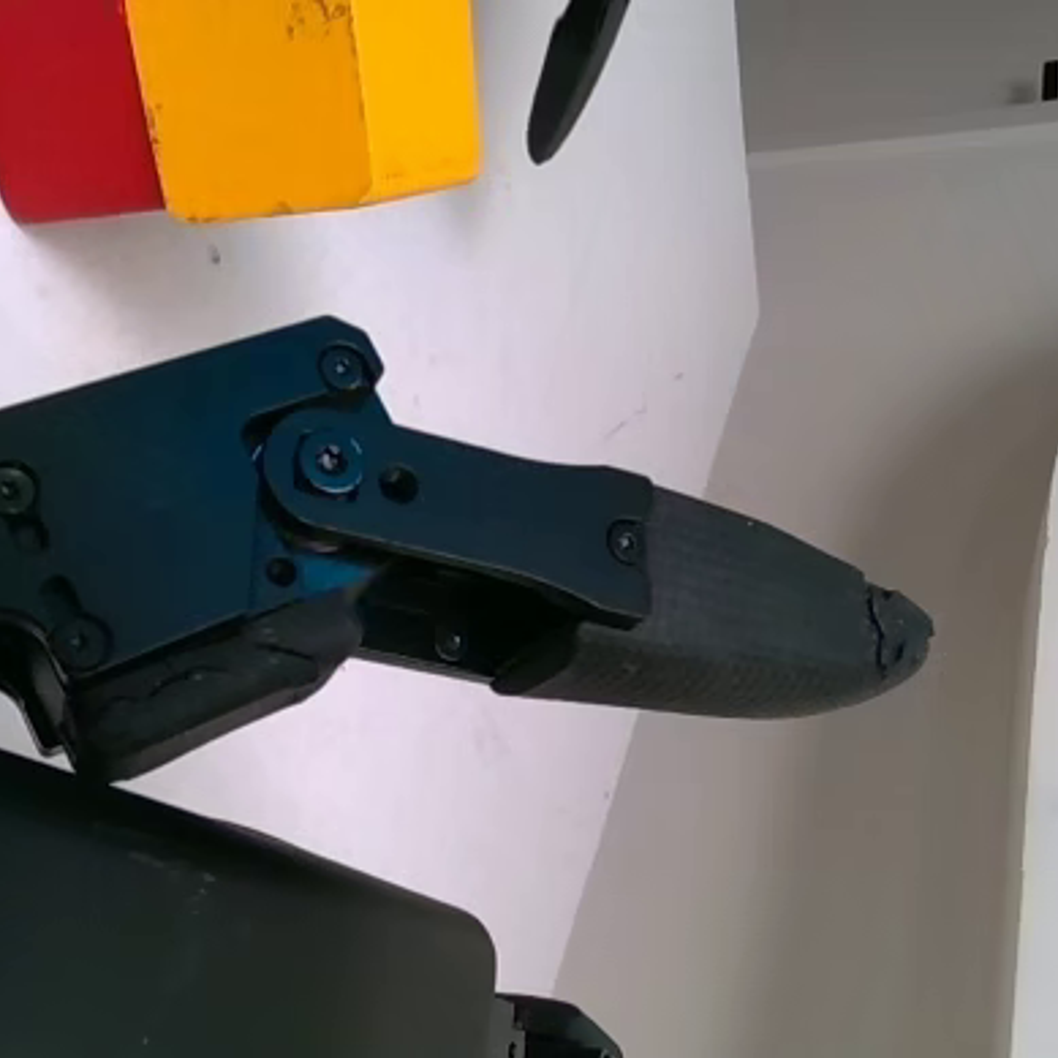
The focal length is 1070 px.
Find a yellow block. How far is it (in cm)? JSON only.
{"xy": [286, 107], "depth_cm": 19.1}
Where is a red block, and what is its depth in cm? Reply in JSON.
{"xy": [44, 80], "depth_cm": 21.4}
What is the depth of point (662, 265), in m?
0.742
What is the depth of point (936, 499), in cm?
129.7
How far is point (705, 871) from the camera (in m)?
1.060
